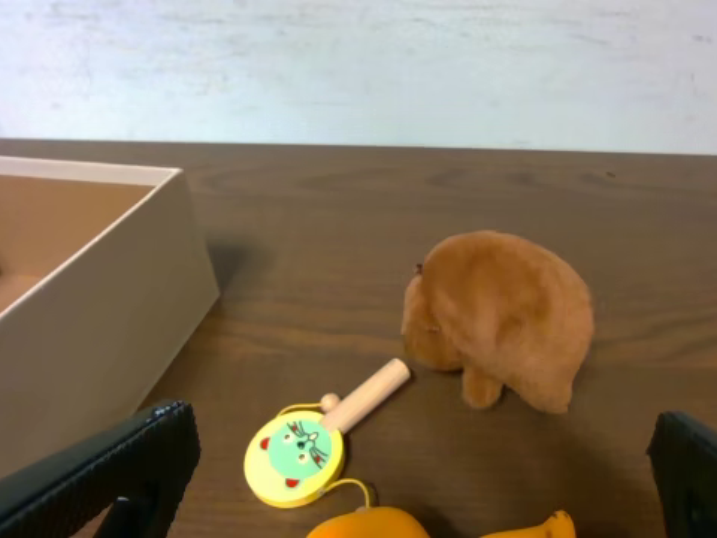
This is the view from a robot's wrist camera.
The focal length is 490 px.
In the left-right direction, how far is the plush near (499,313) from the fingers? Report lengths in centimetres. Tell me briefly.
Estimate: 3.9 cm to the right.
Is the square white cardboard box near (67,335) leftward or rightward of the gripper? Tell me briefly.
left
How much approach distance remains between the fingertips and the square white cardboard box near (67,335)? Report lengths in centimetres. Tell me briefly.
12.2 cm more.
